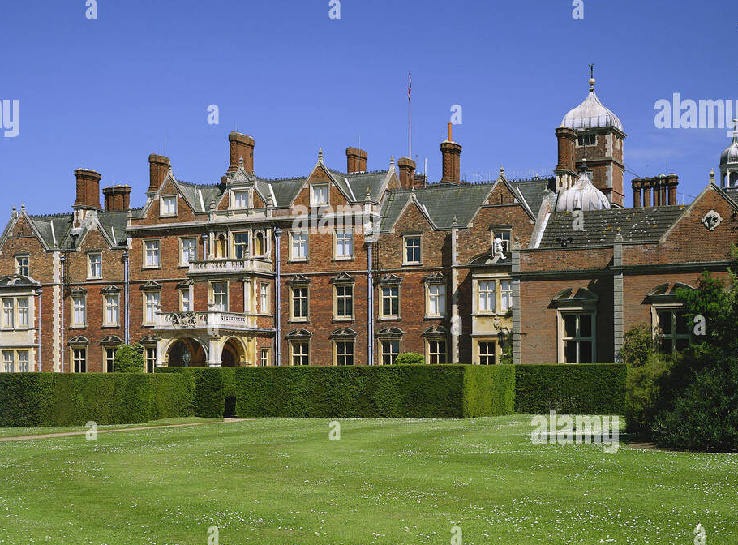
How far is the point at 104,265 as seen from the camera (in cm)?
6090

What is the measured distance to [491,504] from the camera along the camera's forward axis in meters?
13.9

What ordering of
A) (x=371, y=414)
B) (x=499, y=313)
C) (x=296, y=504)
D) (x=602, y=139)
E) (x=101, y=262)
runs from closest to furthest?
1. (x=296, y=504)
2. (x=371, y=414)
3. (x=499, y=313)
4. (x=101, y=262)
5. (x=602, y=139)

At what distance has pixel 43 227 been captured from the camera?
2516 inches

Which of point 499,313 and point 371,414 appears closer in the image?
point 371,414

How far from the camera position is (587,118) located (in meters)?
74.3

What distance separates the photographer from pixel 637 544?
36.5ft

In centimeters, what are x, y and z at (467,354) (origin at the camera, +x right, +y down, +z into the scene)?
(484, 401, 5130)

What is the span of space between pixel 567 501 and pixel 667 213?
31.8 m

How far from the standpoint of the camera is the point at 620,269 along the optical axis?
41121 mm

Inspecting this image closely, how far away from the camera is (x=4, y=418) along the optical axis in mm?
34196

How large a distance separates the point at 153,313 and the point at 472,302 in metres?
19.3

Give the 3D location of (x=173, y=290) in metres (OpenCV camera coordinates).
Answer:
(-11.09, 1.04, 58.72)

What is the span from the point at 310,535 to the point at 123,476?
7217 millimetres

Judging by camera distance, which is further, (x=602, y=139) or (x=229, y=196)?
(x=602, y=139)

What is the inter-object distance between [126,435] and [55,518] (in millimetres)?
16444

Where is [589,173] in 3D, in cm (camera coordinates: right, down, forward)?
(1532, -687, 7276)

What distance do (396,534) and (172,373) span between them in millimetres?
26976

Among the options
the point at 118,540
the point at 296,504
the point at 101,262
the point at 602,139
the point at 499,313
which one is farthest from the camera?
the point at 602,139

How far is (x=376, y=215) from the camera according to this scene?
54.6 meters

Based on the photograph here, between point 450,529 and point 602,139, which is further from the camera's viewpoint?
point 602,139

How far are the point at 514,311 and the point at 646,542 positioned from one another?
3301 centimetres

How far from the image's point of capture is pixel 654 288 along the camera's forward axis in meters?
40.5
